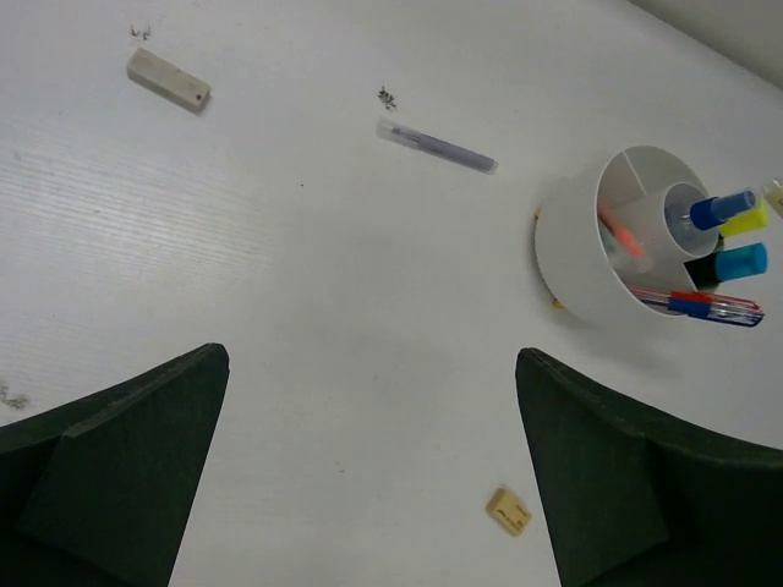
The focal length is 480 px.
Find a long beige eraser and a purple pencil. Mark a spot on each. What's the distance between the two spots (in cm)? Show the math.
Long beige eraser: pixel (169, 78), depth ≈ 34.6 cm
Purple pencil: pixel (437, 146), depth ≈ 42.4 cm
Gap across the image ≈ 20.5 cm
Depth gap = 42.4 - 34.6 = 7.8 cm
Total distance = √(gap across the image² + depth gap²) = √(20.5² + 7.8²) = 21.9 cm
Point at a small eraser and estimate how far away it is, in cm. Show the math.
Position in the image: (508, 510)
Edges: (492, 495), (526, 526)
Size in pixels = √((526 - 492)² + (526 - 495)²) = 46 px
Actual size ≈ 3.7 cm
Distance = focal length · actual size / size in pixels = 480 · 3.7 / 46 = 38.6 cm
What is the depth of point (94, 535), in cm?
8.4
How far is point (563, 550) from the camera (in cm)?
11.0
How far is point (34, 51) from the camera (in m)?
0.325
